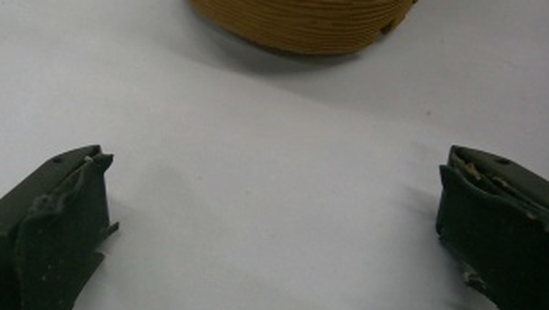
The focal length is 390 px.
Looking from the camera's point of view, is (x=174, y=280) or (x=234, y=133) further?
(x=234, y=133)

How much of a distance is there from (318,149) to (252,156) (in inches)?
0.76

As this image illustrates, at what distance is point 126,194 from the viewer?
10.3 centimetres

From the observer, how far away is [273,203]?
0.346 ft

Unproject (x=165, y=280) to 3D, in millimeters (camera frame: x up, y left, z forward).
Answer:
(-30, 26, 93)

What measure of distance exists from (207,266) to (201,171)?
0.087ft

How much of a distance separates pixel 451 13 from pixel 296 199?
96 mm

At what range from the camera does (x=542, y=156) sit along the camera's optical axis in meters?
0.120

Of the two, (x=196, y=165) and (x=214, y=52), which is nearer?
(x=196, y=165)

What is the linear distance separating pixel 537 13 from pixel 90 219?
0.546 ft

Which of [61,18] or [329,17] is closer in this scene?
[329,17]

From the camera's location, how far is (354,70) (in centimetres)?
13.1

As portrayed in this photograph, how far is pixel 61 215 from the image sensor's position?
65 millimetres

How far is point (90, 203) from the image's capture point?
7.5 cm

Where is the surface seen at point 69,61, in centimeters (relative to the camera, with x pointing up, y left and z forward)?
(3.1, 6.9, 12.4)

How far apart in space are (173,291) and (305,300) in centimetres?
3.2

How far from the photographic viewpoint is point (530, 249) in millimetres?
68

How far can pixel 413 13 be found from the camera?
14.6 centimetres

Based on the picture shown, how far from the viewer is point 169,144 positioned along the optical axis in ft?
0.366

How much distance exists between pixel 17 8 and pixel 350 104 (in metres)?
0.126

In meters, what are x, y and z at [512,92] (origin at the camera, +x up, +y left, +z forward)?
(0.020, -0.075, 0.131)
